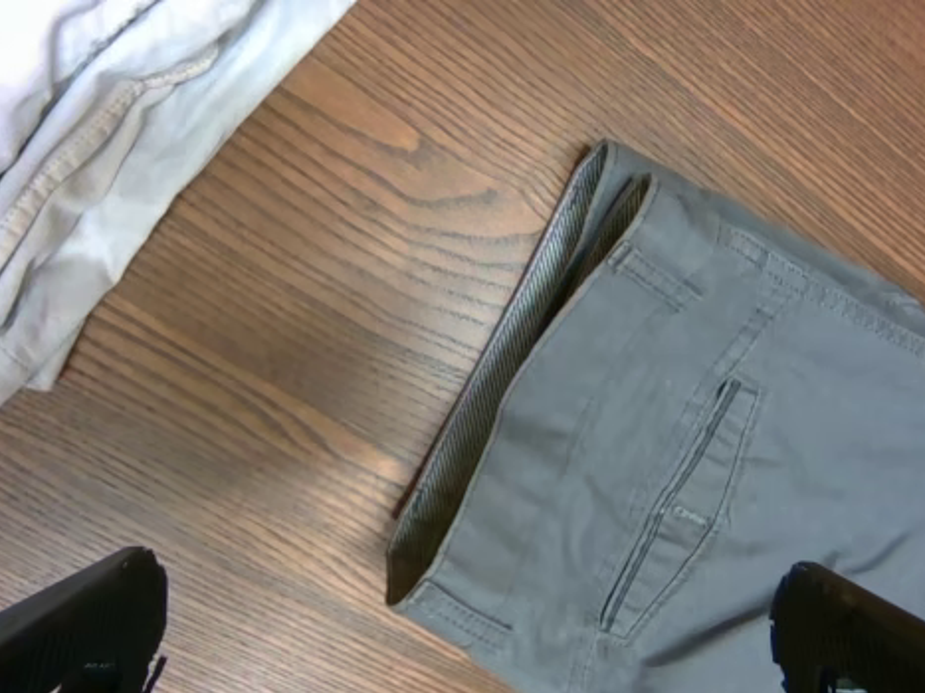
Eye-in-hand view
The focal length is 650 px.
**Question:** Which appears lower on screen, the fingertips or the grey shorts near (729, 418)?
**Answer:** The fingertips.

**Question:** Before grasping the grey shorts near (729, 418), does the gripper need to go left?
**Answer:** Nope.

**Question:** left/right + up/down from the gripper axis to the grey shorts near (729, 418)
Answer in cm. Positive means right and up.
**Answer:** (12.7, -9.5)

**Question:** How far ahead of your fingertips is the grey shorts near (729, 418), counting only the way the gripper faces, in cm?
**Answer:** 20.3

